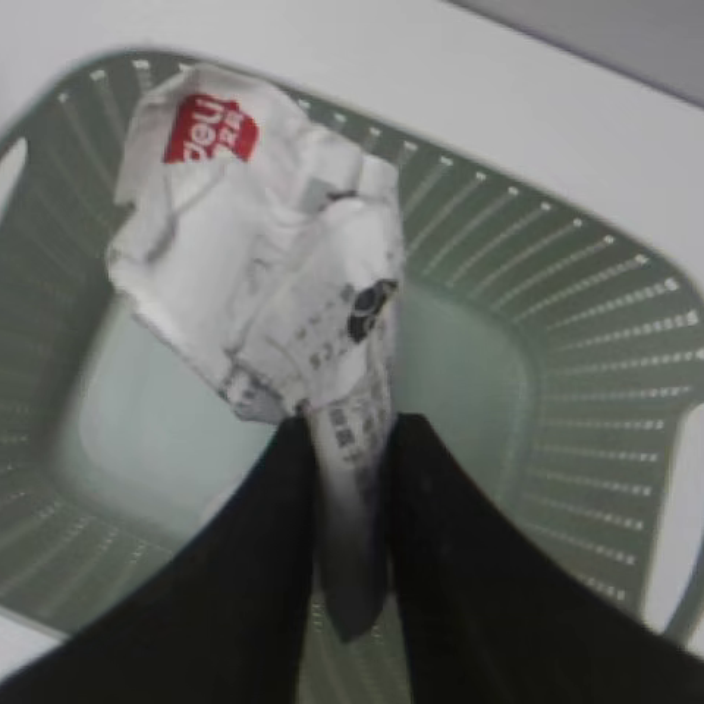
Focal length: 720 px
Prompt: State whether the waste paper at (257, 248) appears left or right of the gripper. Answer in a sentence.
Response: Relative to the end effector, the waste paper at (257, 248) falls on the left.

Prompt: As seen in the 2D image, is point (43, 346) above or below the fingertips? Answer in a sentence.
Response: In the 2D image, point (43, 346) is above the fingertips.

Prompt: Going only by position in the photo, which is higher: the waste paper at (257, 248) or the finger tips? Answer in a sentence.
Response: In the photo, the waste paper at (257, 248) appears higher than the finger tips.

